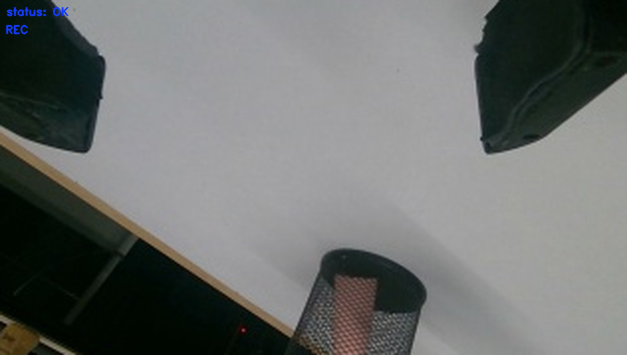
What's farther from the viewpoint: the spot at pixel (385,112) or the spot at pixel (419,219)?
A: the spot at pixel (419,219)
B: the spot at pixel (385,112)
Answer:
A
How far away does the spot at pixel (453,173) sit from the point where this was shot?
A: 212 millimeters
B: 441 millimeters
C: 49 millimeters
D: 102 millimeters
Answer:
A
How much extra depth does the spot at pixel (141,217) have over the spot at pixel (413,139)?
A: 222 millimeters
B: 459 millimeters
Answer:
A
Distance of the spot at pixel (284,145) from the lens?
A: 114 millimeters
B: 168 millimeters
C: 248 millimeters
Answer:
C
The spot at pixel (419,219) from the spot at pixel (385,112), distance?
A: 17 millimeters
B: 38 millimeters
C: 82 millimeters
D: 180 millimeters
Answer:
C
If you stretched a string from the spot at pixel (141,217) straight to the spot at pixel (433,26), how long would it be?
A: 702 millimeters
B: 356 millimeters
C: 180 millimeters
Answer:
B
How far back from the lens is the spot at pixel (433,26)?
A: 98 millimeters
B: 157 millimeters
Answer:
B
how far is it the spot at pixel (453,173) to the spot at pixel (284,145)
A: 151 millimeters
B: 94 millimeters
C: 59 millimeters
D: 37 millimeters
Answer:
B
